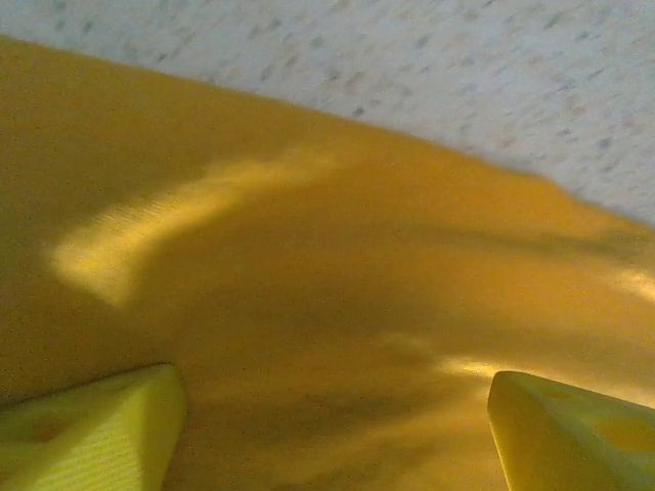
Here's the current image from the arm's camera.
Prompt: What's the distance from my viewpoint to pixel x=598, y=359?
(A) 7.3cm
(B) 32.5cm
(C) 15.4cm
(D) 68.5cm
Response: (C)

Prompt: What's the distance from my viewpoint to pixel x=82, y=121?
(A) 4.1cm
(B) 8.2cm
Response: (B)

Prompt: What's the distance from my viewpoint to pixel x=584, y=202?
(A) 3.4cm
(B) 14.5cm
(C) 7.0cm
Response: (B)

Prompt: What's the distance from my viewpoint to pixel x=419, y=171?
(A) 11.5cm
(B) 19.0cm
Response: (A)

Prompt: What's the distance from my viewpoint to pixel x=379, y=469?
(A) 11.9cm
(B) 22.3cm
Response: (A)

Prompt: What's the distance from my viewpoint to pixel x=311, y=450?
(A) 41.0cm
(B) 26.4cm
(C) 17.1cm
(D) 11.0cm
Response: (D)

